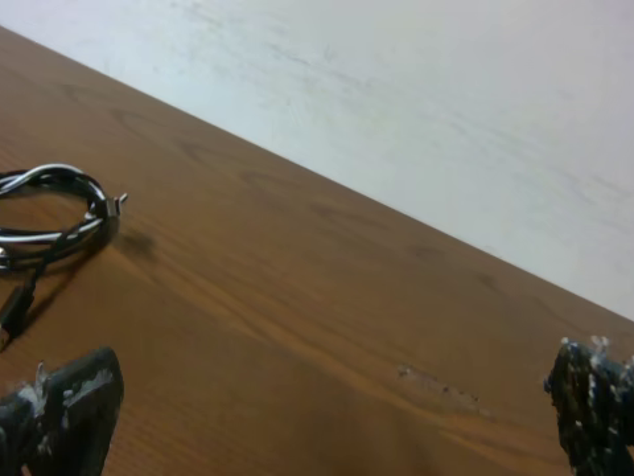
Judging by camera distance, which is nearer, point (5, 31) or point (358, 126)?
point (358, 126)

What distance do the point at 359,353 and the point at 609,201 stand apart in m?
0.40

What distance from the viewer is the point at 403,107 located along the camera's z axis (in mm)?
562

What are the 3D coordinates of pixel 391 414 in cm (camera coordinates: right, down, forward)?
(5.5, 13.0, 31.4)

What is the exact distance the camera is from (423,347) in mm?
388

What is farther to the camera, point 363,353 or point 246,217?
point 246,217

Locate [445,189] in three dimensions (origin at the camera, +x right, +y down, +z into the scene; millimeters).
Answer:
(178, -67, 588)

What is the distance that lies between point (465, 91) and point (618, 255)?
298 millimetres

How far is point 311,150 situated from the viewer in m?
0.63

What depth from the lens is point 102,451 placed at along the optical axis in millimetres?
87

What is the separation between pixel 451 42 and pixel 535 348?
367 millimetres

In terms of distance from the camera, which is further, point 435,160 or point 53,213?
point 435,160

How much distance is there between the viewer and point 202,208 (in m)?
0.46

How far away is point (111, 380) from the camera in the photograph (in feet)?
0.30

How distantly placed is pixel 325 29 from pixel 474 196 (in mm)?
297

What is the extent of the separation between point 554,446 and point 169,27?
684mm

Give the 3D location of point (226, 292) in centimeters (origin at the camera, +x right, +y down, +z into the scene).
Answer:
(-7.6, 4.6, 36.5)

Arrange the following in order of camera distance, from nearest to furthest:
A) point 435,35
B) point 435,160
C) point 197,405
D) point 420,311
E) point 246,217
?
point 197,405, point 420,311, point 246,217, point 435,35, point 435,160

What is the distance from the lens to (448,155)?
1.866ft

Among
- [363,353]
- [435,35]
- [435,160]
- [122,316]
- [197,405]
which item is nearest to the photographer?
[197,405]

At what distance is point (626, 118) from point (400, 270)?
32.2 cm

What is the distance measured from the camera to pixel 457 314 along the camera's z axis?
1.478ft

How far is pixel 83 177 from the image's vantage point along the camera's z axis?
0.40 m
